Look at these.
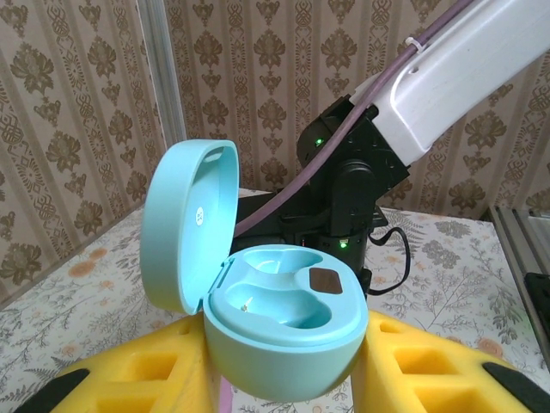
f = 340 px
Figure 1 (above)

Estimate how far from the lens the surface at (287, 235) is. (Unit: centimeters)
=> From the lens, the surface at (287, 235) is about 27.4 cm away.
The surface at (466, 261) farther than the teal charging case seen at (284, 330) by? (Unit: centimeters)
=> Taking the teal charging case seen at (284, 330) as the reference, the surface at (466, 261) is farther away by 47.2 cm.
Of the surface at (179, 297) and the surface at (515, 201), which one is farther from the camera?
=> From the camera's viewpoint, the farther of the surface at (515, 201) and the surface at (179, 297) is the surface at (515, 201).
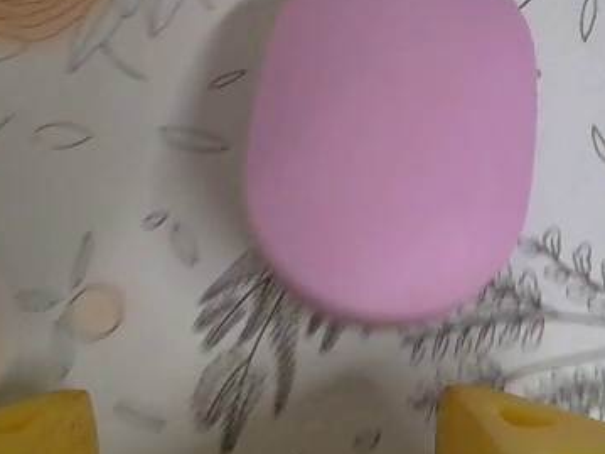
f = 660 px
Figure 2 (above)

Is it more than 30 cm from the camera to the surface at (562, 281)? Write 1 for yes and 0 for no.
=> 0
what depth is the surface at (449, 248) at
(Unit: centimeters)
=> The surface at (449, 248) lies at roughly 9.2 cm from the camera.
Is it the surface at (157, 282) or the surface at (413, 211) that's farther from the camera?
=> In this photo, of the surface at (157, 282) and the surface at (413, 211), the more distant one is the surface at (157, 282).
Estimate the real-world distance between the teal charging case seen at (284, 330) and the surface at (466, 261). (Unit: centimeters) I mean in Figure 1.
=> As the crow flies, the teal charging case seen at (284, 330) to the surface at (466, 261) is 56.5 cm.
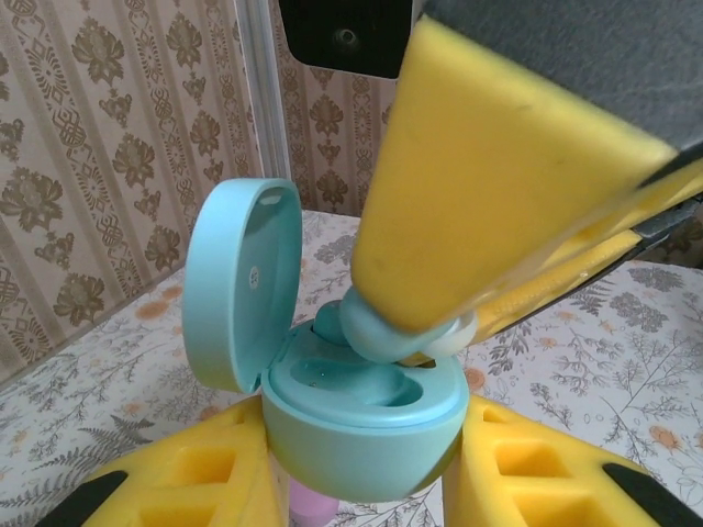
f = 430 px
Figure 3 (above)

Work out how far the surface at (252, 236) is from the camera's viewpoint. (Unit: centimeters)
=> The distance between the camera and the surface at (252, 236) comes out to 8.3 cm.
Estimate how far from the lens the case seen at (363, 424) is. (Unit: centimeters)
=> The distance between the lens and the case seen at (363, 424) is 6.5 cm.
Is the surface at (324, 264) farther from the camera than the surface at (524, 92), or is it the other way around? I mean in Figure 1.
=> For the surface at (324, 264) versus the surface at (524, 92), the deeper object is the surface at (524, 92).
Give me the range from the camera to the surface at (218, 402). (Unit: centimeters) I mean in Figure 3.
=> The distance between the camera and the surface at (218, 402) comes out to 41.6 cm.
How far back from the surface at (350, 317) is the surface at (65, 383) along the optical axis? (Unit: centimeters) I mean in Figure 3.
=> The camera's distance to the surface at (65, 383) is greater than its distance to the surface at (350, 317) by 38.0 cm.
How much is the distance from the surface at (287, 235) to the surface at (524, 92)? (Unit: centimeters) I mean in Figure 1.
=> The distance of the surface at (287, 235) from the surface at (524, 92) is about 55.1 cm.
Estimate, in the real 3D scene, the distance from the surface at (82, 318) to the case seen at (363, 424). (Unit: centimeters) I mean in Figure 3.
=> Measured point to point, the surface at (82, 318) and the case seen at (363, 424) are 60.7 cm apart.
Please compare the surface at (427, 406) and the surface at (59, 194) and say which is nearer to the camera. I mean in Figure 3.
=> Of the two, the surface at (427, 406) and the surface at (59, 194), the one nearest the camera is the surface at (427, 406).
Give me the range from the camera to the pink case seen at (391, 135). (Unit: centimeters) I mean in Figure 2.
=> Relative to the camera, the pink case seen at (391, 135) sits at a depth of 9.3 cm.
